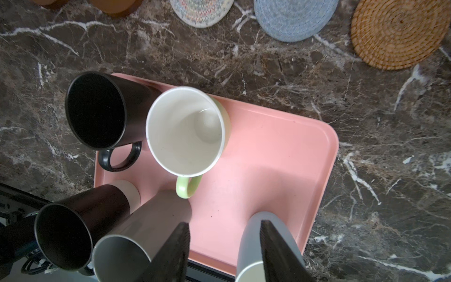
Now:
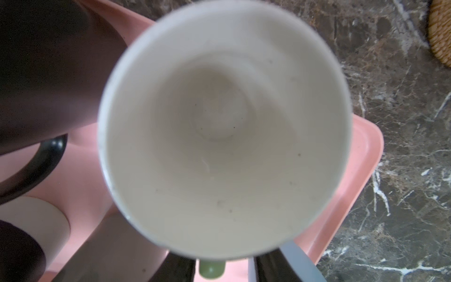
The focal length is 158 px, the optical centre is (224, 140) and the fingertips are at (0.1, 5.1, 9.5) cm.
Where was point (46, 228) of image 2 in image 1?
[130, 193]
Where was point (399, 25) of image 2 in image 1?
[329, 52]
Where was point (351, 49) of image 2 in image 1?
[295, 75]
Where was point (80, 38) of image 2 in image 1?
[147, 101]
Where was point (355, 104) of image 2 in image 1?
[310, 109]
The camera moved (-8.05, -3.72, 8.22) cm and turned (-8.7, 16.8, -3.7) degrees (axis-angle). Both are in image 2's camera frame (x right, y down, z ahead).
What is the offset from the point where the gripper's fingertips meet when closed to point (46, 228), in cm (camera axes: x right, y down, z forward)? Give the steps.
In image 1: (130, 193)
Lens distortion: small
With the camera's turn undone = (130, 193) rotated by (8.7, -16.8, 3.7) degrees = (54, 169)
Disparity in y = 169 - 228 = -59 px
Pixels from centre = 169 - 140 = 29 px
Depth = (focal length × move down - pixels from centre × move ahead) / disparity = (158 × (-3.72) - 29 × 8.22) / (-59) = (-587.76 - 238.38) / (-59) = -826.14 / (-59) = 14.0 cm
Right of the camera ≈ -15.8 cm
Down from the camera ≈ 7.3 cm
Offset = (right, down, depth) - fingertips = (-15.8, 7.3, 14.0) - (0.1, 5.1, 9.5) = (-15.9, 2.2, 4.5) cm
Between the fingers? no
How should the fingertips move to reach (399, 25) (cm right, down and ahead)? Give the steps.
In image 1: (329, 52)
Lens distortion: small
With the camera's turn undone = (329, 52) rotated by (8.7, -16.8, 3.7) degrees = (283, 39)
Disparity in x = 283 - 399 = -116 px
Pixels from centre = 283 - 224 = 59 px
Depth = (focal length × move right - pixels from centre × move ahead) / disparity = (158 × (-8.05) - 59 × 8.22) / (-116) = (-1271.9 - 484.98) / (-116) = -1756.88 / (-116) = 15.1 cm
Right of the camera ≈ 16.8 cm
Down from the camera ≈ -10.2 cm
Offset = (right, down, depth) - fingertips = (16.8, -10.2, 15.1) - (0.1, 5.1, 9.5) = (16.7, -15.3, 5.6) cm
Between the fingers? no
